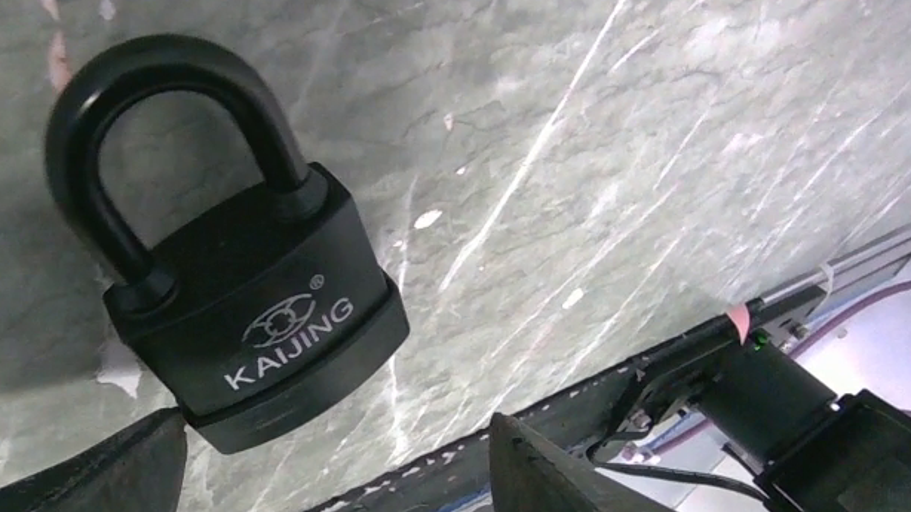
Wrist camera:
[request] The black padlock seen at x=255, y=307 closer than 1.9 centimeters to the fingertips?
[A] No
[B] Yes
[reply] A
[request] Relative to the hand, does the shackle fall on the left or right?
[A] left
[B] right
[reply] A
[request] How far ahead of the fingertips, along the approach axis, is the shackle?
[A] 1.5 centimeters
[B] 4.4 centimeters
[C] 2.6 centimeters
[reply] A
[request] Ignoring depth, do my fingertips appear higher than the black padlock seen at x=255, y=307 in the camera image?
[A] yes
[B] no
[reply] B
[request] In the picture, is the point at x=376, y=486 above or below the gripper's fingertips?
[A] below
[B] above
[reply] A
